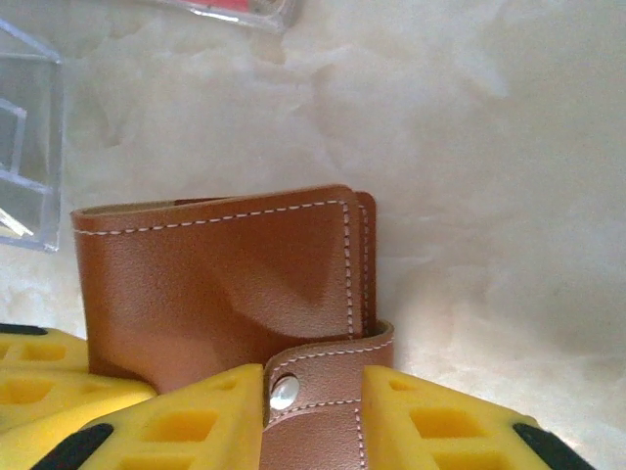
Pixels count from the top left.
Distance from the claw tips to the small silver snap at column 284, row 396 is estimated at 1 cm.
